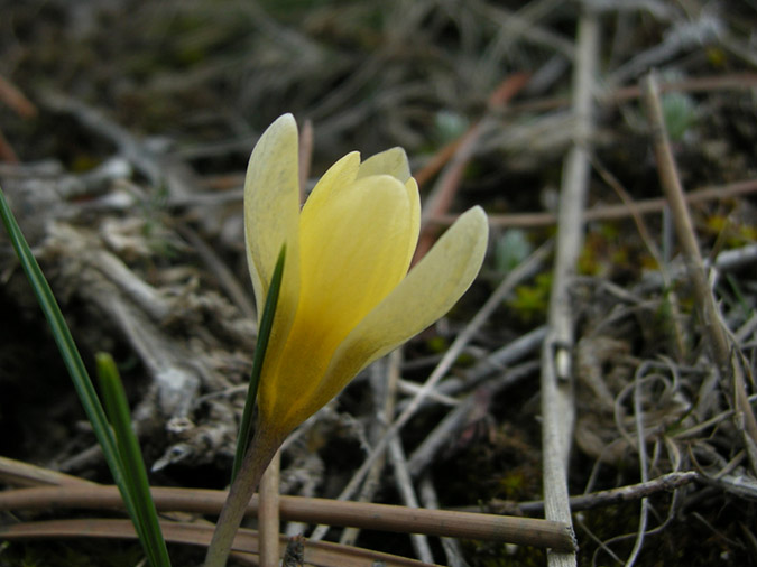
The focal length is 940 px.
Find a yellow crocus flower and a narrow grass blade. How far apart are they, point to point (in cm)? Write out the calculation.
Yellow crocus flower: at (343, 269), depth ≈ 9.5 cm
Narrow grass blade: at (51, 314), depth ≈ 9.8 cm
Gap across the image ≈ 3.1 cm
Depth gap = 9.8 − 9.5 = 0.3 cm
Straight-line distance = √(gap across the image² + depth gap²) = √(3.1² + 0.3²) = 3.1 cm
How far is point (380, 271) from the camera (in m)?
0.096
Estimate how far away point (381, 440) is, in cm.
13.4
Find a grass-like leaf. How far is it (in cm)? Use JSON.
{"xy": [259, 361], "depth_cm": 9.4}
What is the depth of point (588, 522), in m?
0.122
